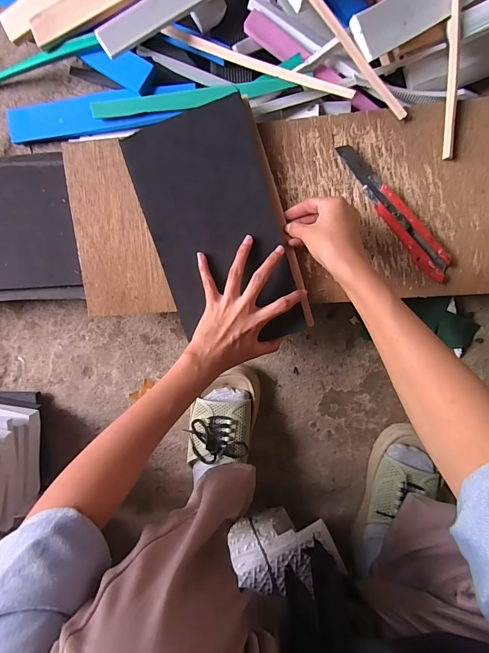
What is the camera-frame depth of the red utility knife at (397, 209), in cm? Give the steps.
Edge pixels: (338, 146), (446, 275)
True span across the view ≈ 20.5 cm
Span in pixels = √((446 − 338)² + (275 − 146)²) = 168 px
Focal length ≈ 330 px
Depth = focal length × true span / span in pixels = 330 × 20.5 / 168 = 40.3 cm
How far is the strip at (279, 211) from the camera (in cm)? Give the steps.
Edge pixels: (247, 98), (310, 326)
True span across the view ≈ 29.4 cm
Span in pixels = √((310 − 247)² + (326 − 98)²) = 237 px
Depth = focal length × true span / span in pixels = 330 × 29.4 / 237 = 40.9 cm
